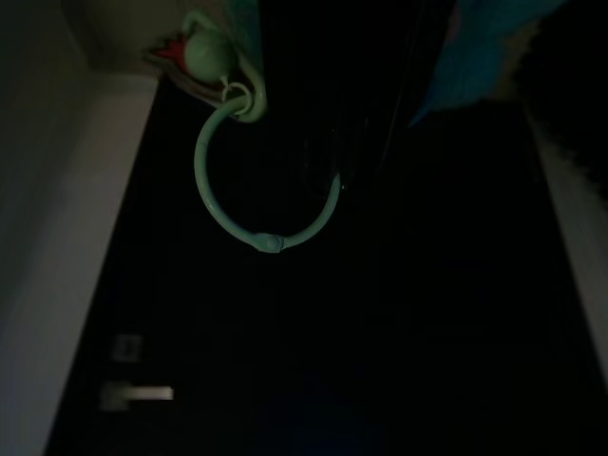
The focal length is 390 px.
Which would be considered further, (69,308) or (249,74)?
(69,308)

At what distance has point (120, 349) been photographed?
83.1cm

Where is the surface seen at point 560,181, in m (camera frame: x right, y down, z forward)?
(0.675, -0.111, 1.007)

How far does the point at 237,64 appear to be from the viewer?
0.10 meters

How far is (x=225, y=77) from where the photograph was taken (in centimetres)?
10.0

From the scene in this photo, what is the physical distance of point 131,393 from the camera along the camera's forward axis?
808 mm

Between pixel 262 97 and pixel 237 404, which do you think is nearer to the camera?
pixel 262 97

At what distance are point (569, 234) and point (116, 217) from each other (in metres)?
1.13

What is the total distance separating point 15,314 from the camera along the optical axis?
83.5cm

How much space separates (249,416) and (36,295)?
0.54 meters

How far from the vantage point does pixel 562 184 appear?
3.299 ft

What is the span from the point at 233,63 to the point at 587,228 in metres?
1.15

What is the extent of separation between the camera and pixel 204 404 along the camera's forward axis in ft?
2.66

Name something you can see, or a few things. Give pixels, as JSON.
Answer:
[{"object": "mint-green ring", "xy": [261, 194]}]

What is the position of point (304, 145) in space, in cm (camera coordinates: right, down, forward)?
(0.0, -1.6, 8.0)

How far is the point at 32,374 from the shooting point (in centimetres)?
80.2

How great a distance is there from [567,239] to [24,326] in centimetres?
129.6
